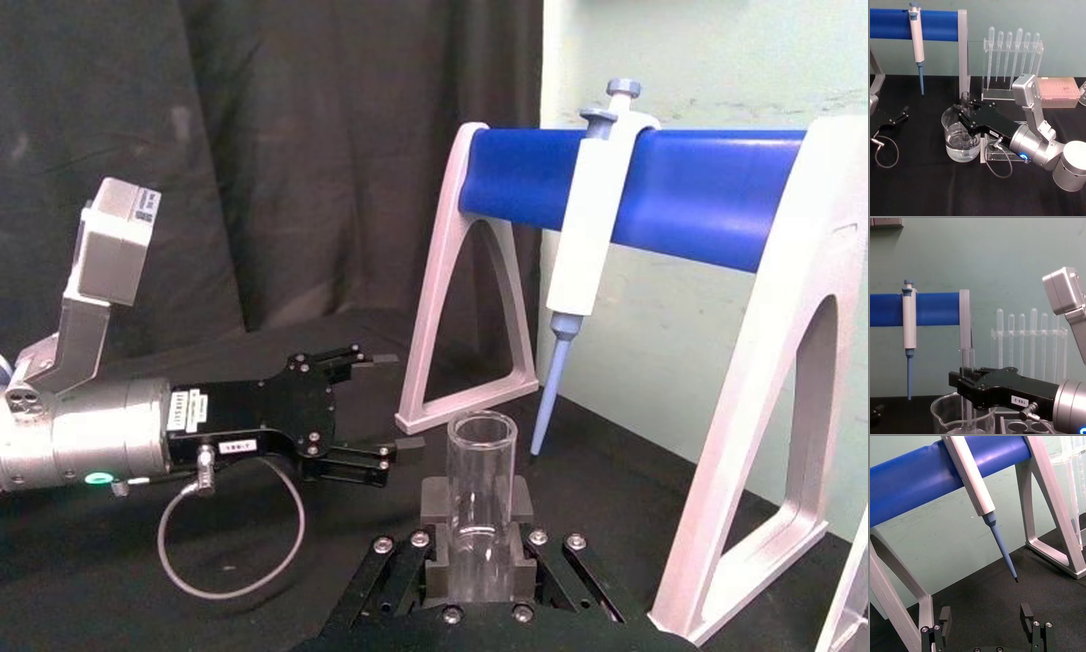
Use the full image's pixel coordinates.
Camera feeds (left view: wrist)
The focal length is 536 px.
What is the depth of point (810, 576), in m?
0.348
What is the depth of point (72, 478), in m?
0.291
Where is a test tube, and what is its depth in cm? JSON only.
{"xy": [481, 501], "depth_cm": 14.3}
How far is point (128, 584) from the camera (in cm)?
35.1
